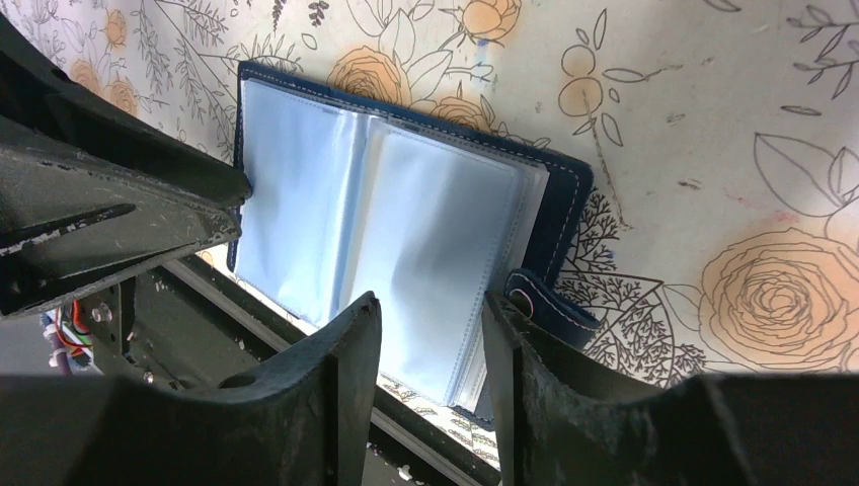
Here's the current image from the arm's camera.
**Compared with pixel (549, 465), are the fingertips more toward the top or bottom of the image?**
The fingertips are closer to the top edge than pixel (549, 465).

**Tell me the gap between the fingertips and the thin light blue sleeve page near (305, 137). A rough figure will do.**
My estimate: 8 centimetres.

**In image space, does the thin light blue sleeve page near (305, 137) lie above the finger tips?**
Yes.

